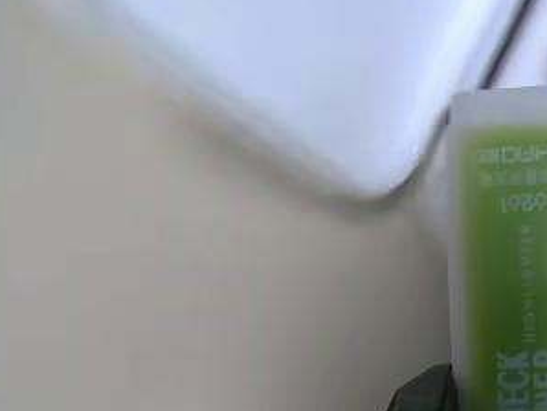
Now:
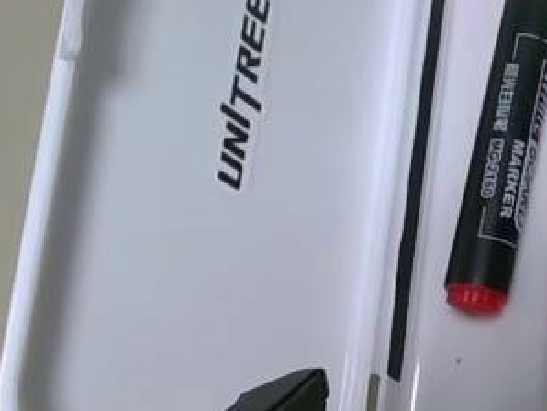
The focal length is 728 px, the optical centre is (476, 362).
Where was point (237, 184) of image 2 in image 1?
out of view
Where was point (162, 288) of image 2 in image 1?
out of view
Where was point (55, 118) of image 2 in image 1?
out of view
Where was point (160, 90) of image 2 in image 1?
out of view
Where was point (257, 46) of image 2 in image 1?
out of view
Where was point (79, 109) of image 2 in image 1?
out of view
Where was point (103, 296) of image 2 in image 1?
out of view
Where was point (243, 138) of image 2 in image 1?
out of view
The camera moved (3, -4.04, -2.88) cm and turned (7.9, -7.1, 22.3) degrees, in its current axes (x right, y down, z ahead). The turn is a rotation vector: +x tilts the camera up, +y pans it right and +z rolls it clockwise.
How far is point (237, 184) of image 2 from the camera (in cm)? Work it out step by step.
In image 1: out of view, so can't triangulate
Estimated depth ≈ 18.0 cm
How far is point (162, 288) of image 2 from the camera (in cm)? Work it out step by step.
In image 1: out of view, so can't triangulate
Estimated depth ≈ 16.7 cm
